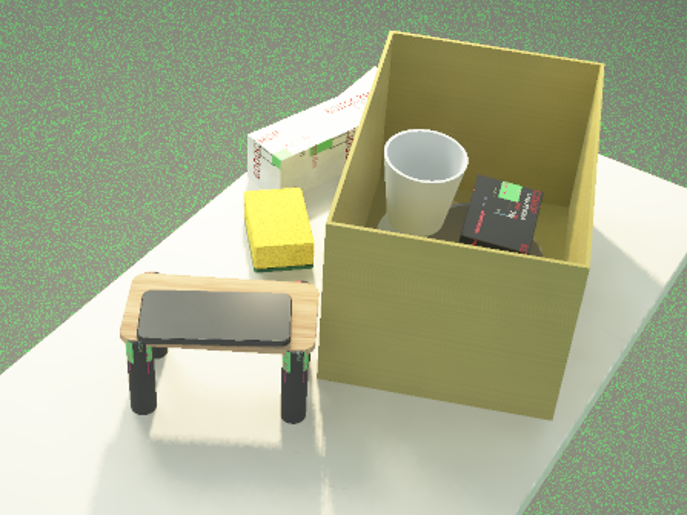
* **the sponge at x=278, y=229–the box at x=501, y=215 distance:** 0.29 metres
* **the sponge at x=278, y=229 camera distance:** 1.48 metres
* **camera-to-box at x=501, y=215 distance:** 1.34 metres
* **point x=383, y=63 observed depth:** 1.44 metres
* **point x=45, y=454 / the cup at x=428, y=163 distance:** 0.50 metres
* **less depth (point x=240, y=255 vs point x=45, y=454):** Point x=45, y=454
